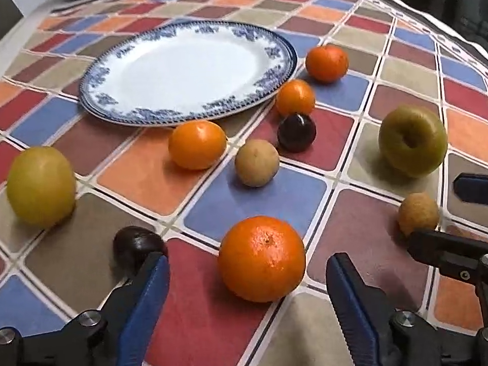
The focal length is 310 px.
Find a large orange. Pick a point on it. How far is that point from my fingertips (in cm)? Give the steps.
Where the fingertips would meet: pixel (247, 259), depth ~ 13.1 cm
Large orange: pixel (262, 257), depth ~ 12.7 cm
Ahead = object depth - fingertip depth = 12.7 - 13.1 = -0.4 cm
Right of the fingertips ~ 0.6 cm
Down from the fingertips ~ -0.2 cm
Total distance = sqrt(ahead**2 + right**2 + down**2) = sqrt((-0.4)**2 + 0.6**2 + (-0.2)**2) = 0.7 cm
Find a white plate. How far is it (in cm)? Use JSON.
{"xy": [130, 110], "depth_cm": 23.8}
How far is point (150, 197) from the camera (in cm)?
19.1
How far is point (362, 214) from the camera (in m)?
0.179
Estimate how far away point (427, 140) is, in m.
0.170
